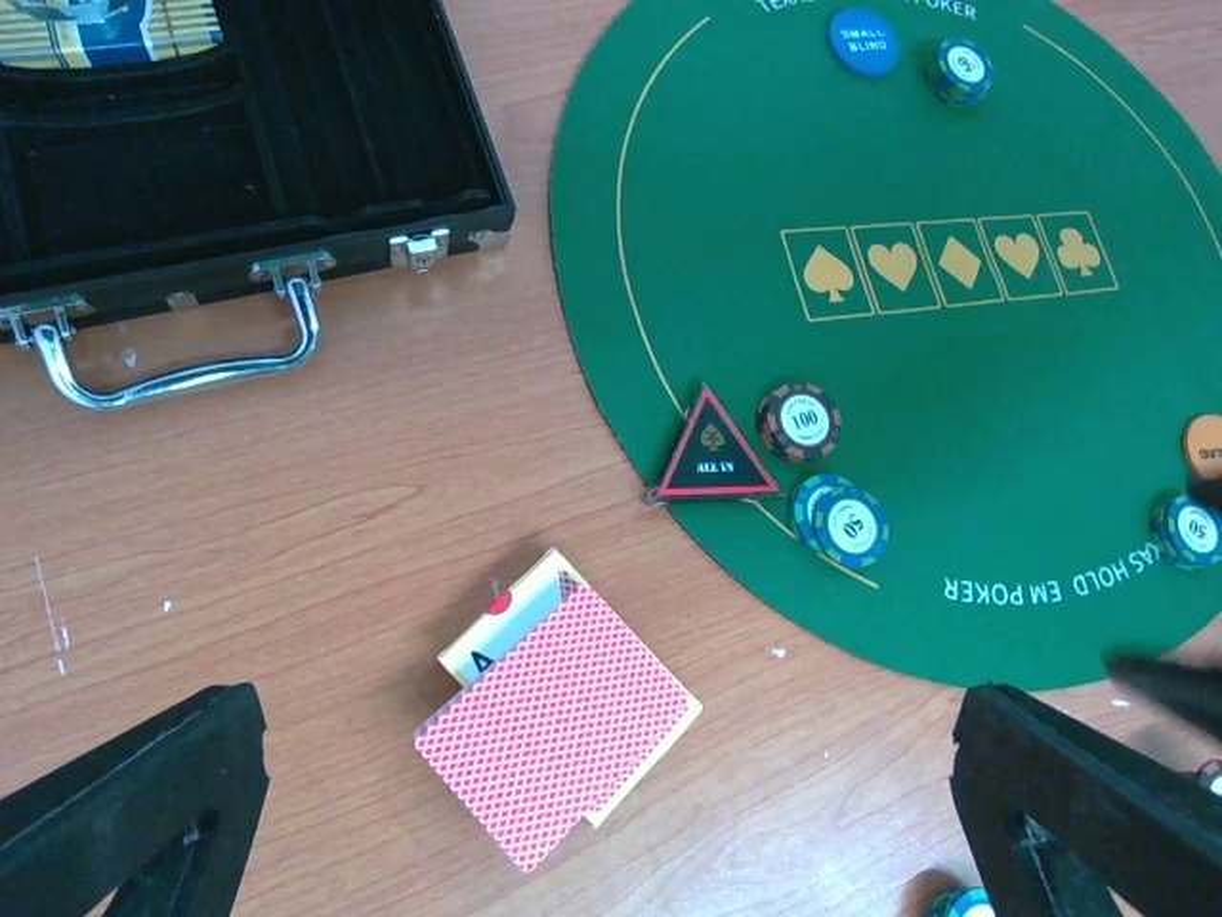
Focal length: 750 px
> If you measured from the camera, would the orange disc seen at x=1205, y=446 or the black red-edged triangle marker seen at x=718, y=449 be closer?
black red-edged triangle marker
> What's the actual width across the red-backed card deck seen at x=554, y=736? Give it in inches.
4
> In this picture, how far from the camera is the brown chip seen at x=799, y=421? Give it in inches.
15
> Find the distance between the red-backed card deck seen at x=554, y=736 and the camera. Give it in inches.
11
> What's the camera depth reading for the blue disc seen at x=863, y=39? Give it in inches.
18
